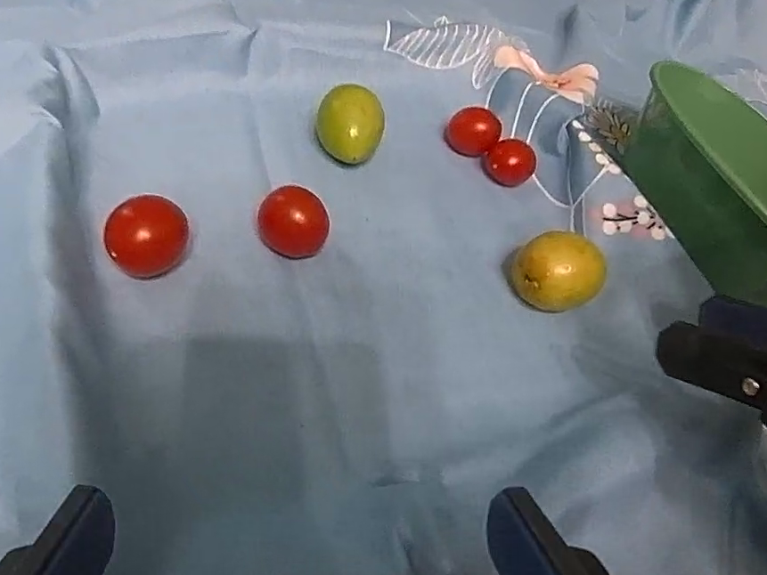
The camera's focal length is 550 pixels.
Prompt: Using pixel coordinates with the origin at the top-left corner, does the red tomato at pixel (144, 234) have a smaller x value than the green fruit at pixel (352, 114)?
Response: Yes

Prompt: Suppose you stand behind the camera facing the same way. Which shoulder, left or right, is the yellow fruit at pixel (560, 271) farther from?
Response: Left

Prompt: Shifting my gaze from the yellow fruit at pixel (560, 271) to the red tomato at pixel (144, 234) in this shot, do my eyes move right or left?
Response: Left

